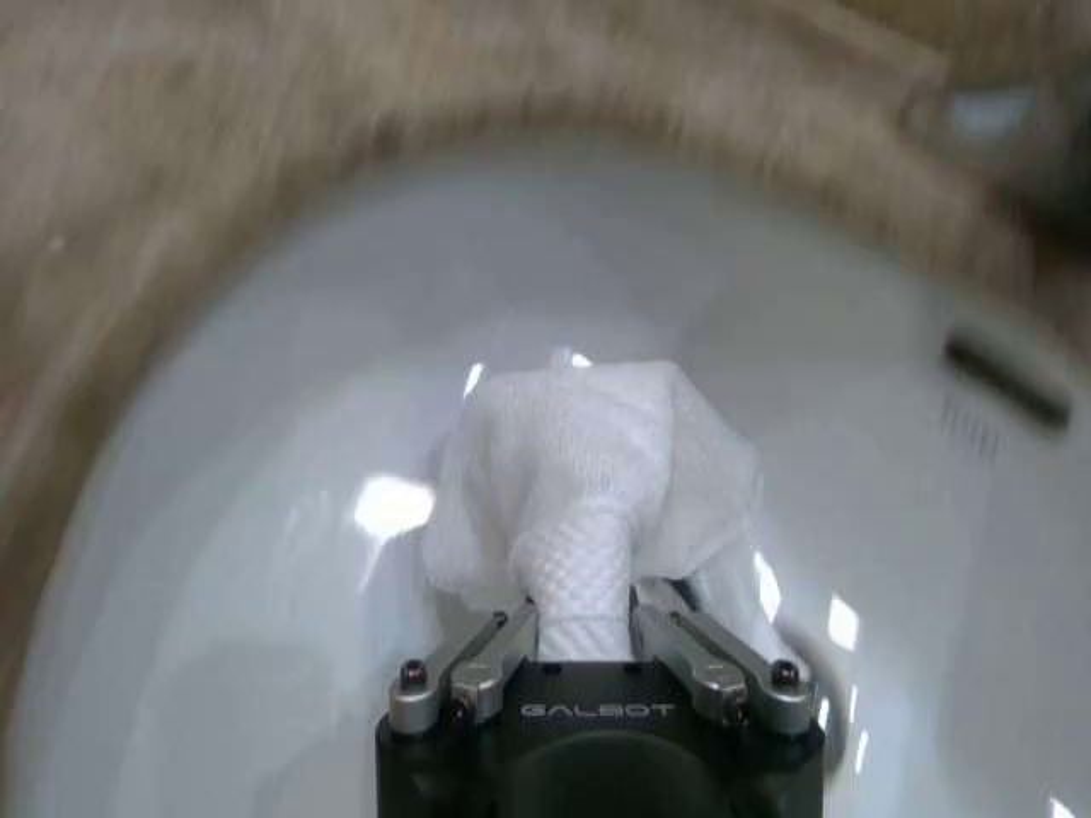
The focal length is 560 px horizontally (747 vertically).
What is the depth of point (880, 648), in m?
0.279
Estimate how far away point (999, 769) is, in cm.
25.5
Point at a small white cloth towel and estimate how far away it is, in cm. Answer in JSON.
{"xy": [592, 481], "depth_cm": 18.1}
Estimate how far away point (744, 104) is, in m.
0.247
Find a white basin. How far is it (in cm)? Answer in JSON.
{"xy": [229, 622], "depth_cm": 22.4}
